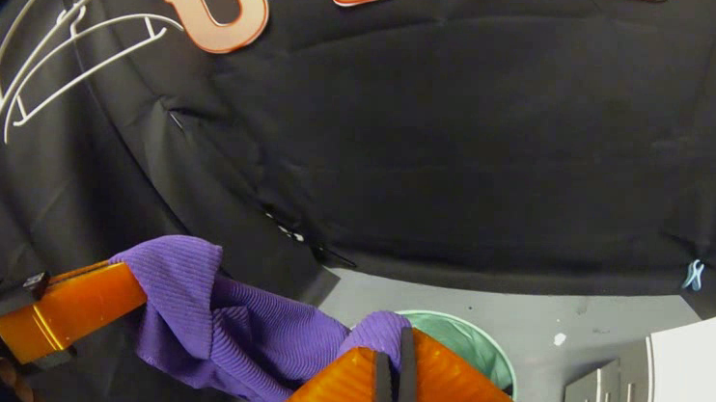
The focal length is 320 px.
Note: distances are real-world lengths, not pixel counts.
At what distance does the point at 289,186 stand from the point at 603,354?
129.5cm

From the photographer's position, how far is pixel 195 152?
2.921 ft

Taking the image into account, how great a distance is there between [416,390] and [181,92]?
3.254ft

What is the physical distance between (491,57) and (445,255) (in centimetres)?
76.1

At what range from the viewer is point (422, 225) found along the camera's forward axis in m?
0.944

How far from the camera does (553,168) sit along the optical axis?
64.3cm

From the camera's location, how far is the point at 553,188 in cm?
68.7

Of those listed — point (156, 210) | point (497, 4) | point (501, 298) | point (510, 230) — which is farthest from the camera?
point (501, 298)

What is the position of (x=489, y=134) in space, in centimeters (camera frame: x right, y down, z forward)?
(29.5, -17.3, 64.0)

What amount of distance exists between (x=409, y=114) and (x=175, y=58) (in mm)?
690

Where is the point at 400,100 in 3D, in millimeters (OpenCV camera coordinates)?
(91, -251, 644)

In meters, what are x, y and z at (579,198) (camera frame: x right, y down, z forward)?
(0.587, -0.011, 0.674)

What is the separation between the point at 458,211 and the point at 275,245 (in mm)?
624

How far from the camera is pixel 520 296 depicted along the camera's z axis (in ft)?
3.447

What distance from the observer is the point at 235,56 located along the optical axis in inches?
25.76

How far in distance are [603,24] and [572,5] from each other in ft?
0.259

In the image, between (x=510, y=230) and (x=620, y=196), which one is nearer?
(x=620, y=196)

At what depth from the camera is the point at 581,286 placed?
92.3 centimetres

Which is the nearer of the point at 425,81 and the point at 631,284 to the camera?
the point at 425,81

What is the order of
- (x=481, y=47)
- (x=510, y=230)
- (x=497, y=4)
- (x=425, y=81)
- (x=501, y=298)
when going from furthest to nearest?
(x=501, y=298) → (x=510, y=230) → (x=425, y=81) → (x=481, y=47) → (x=497, y=4)

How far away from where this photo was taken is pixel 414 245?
3.393 feet

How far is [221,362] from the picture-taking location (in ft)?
0.429
